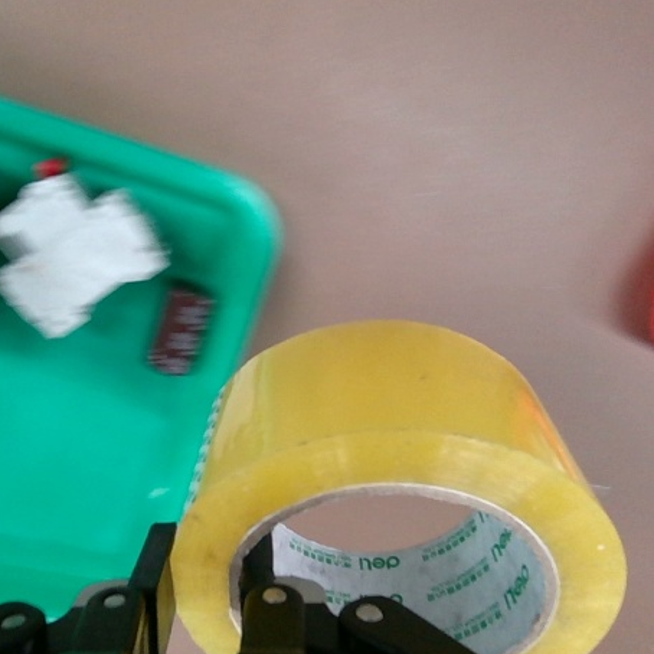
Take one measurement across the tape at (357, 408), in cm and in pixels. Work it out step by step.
Actual size: about 8.5 cm
Opposite edges: (196, 489), (601, 508)
Apparent size = sqrt((601 - 196)^2 + (508 - 489)^2) = 405 px
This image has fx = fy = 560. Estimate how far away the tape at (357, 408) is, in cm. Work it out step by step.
Distance = focal length * actual size / apparent size = 560 * 8.5 / 405 = 11.8 cm
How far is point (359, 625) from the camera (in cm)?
10.6
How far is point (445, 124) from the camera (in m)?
0.308
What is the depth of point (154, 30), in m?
0.278
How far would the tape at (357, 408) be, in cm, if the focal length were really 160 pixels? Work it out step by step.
Distance = focal length * actual size / apparent size = 160 * 8.5 / 405 = 3.4 cm
